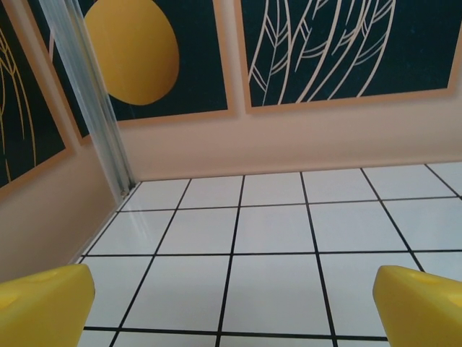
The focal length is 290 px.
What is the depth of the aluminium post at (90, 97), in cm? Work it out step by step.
True span ≈ 5.3 cm
Endpoints: (78, 102), (106, 91)
Span in the image = √((106 − 78)² + (102 − 91)²) = 30 px
Depth = focal length × true span ÷ span in the image = 290 × 5.3 ÷ 30 = 51.2 cm
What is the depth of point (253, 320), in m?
0.264
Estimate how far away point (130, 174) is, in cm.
58.9
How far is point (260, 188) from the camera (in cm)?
47.1
